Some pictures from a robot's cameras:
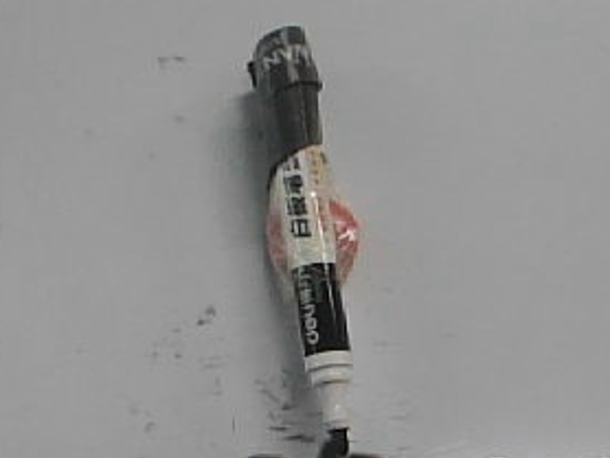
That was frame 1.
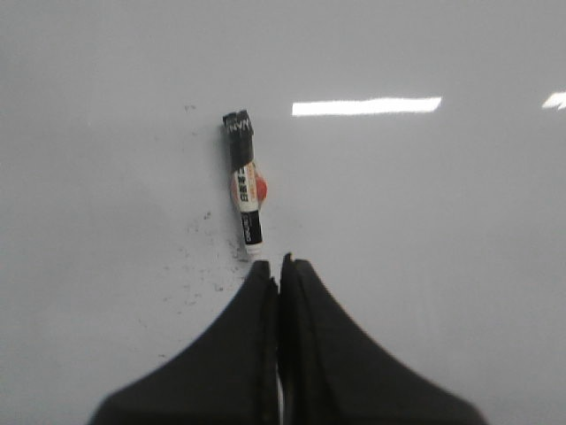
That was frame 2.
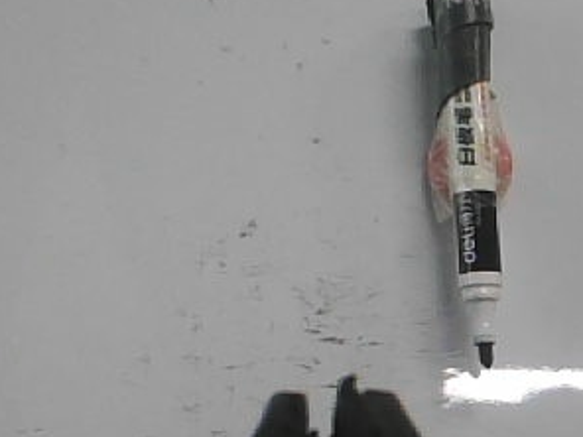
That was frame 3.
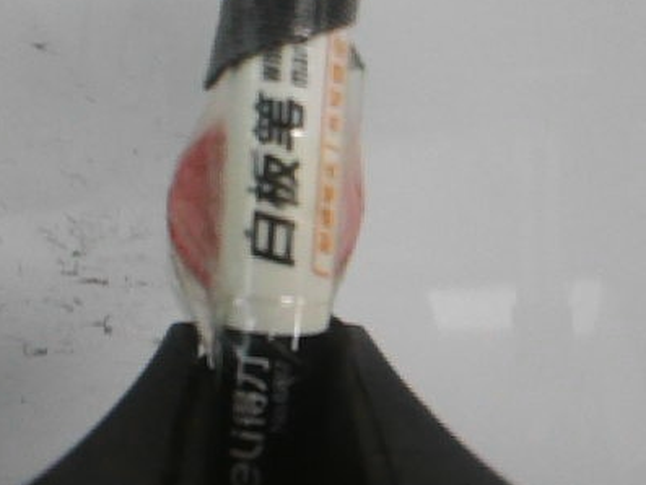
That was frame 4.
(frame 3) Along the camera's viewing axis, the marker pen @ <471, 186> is 321 millimeters out.
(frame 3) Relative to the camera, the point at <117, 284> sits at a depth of 350 millimeters.
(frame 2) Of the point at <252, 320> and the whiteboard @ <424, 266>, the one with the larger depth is the whiteboard @ <424, 266>.
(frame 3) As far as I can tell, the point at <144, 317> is 346 millimeters from the camera.
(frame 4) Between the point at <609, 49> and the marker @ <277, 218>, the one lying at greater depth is the point at <609, 49>.
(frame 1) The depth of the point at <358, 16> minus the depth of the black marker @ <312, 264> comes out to 49 millimeters.
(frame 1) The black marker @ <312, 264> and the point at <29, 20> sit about 140 millimeters from each other.
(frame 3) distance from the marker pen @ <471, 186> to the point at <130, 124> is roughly 129 millimeters
